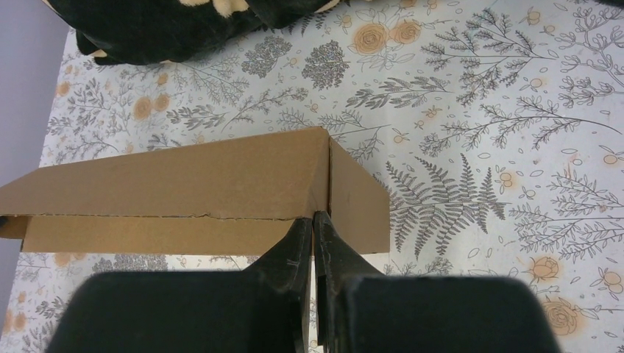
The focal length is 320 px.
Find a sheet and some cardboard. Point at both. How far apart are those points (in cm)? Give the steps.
Sheet: at (462, 90), depth: about 31.9 cm
Cardboard: at (209, 198), depth: about 16.1 cm
Difference across the image: about 22.6 cm
Depth difference = 31.9 - 16.1 = 15.8 cm
Distance = sqrt(difference across the image^2 + depth difference^2) = sqrt(22.6^2 + 15.8^2) = 27.6 cm
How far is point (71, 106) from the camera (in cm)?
56.4
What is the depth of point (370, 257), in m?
0.326
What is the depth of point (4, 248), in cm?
56.5
